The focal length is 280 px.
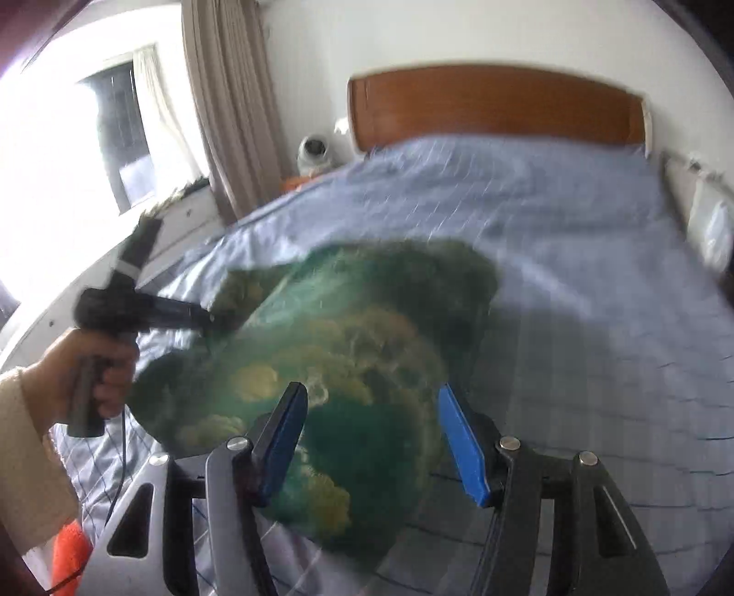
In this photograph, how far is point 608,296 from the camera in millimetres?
321

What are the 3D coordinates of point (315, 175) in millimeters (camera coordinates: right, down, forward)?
(-389, -964, 1766)

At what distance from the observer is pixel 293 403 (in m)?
0.095

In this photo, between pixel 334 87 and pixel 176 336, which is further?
pixel 334 87

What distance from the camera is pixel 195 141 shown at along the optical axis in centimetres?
147.6

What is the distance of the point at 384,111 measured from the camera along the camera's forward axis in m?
1.372

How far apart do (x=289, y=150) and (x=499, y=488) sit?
245.7cm

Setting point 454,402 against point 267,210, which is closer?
point 454,402

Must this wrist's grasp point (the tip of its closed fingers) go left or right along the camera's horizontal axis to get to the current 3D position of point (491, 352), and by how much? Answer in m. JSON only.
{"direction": "right", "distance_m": 0.122}

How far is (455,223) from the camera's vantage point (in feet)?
1.879

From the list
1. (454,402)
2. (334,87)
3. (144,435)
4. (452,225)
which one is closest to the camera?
(454,402)

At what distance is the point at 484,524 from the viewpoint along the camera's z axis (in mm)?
145

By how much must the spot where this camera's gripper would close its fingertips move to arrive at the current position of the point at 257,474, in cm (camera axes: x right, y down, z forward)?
(-3.1, 0.5, -6.9)

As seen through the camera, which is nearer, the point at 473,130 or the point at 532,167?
the point at 532,167

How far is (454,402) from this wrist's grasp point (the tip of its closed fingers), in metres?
0.045

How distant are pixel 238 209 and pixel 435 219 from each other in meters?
1.701

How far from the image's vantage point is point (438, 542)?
14.1 cm

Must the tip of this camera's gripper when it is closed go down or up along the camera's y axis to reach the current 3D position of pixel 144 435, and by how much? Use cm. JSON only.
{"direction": "down", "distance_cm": 11.2}

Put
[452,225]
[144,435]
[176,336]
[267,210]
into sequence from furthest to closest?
[267,210], [452,225], [176,336], [144,435]

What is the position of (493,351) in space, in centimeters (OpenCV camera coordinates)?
(12.6, 3.9, 27.1)

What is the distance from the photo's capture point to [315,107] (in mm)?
1631

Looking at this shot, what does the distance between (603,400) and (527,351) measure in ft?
0.329

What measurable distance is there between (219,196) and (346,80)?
1.218 meters

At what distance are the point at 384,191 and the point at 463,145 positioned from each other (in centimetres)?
64.6

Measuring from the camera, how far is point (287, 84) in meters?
1.557

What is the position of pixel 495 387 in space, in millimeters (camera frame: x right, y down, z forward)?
(113, 67, 235)

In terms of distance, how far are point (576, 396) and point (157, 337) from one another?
59.5 centimetres
